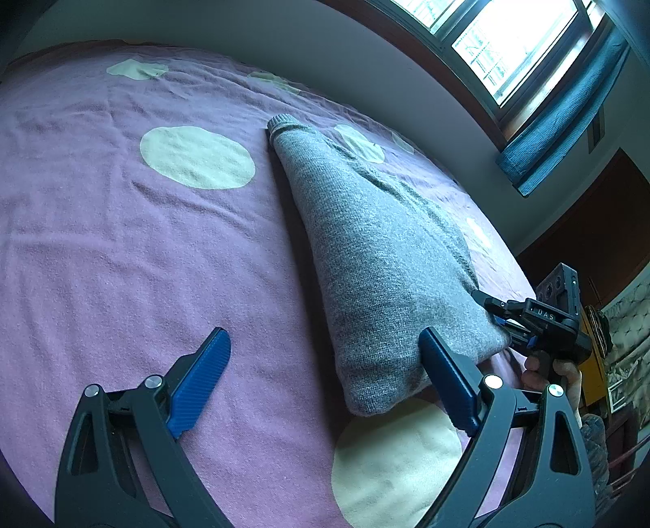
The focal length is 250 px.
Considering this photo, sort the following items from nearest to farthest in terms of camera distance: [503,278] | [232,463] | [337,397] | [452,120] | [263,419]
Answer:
[232,463] < [263,419] < [337,397] < [503,278] < [452,120]

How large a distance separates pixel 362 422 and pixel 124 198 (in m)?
0.188

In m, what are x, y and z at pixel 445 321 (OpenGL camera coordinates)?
(0.068, -0.033, -0.127)

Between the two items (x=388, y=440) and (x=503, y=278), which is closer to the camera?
(x=388, y=440)

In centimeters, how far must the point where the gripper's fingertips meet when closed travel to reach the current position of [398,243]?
6.6

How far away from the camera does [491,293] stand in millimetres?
342

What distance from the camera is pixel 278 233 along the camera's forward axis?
0.546ft

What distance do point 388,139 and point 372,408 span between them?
0.601 m

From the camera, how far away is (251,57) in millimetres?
405

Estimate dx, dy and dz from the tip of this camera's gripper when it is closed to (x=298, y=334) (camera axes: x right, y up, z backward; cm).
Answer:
(-1.4, -0.4, -0.2)

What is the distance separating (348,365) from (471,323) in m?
0.100

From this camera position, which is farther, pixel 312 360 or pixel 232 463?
pixel 312 360

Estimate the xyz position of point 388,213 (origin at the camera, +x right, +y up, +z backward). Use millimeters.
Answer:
(44, 35, -168)

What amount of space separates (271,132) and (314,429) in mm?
263

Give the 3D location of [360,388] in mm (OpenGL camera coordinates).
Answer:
(15, -54, -96)

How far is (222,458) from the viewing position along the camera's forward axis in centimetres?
7.0

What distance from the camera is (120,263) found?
9.1 centimetres

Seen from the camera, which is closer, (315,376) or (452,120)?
(315,376)

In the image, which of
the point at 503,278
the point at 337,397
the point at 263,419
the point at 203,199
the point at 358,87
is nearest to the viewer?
the point at 263,419

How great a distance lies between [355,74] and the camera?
510 mm

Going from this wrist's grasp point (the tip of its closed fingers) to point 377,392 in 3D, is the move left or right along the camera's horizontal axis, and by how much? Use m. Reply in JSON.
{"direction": "right", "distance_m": 0.022}

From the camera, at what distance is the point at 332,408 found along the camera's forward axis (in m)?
0.115

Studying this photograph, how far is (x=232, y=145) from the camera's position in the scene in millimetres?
196

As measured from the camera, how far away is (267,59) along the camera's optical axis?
1.387 feet

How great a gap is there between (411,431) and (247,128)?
29.9cm

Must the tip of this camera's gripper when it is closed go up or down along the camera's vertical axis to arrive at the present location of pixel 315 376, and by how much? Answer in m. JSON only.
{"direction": "down", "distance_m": 0.025}

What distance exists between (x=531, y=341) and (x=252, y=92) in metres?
0.486
